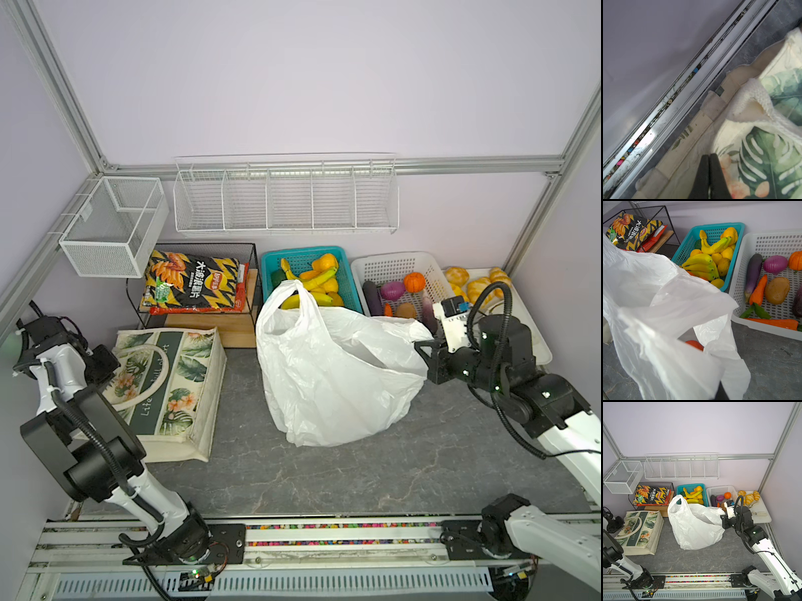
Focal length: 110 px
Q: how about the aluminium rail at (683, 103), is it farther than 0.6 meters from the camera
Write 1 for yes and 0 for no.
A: 0
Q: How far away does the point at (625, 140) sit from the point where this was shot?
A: approx. 0.230 meters
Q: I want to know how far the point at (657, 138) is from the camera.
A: approx. 0.227 meters
